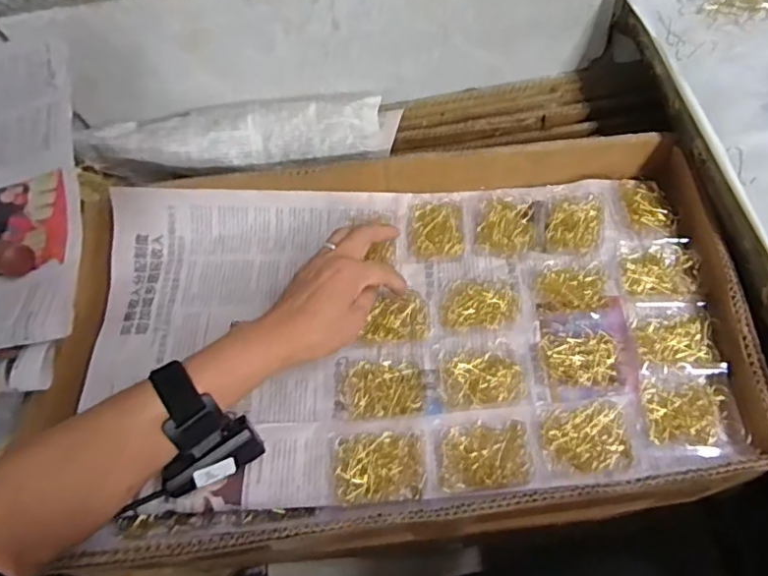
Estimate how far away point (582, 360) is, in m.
0.482
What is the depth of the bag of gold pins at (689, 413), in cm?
45.3
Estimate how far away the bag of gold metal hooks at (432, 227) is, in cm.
56.1
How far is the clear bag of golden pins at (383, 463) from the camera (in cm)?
44.1
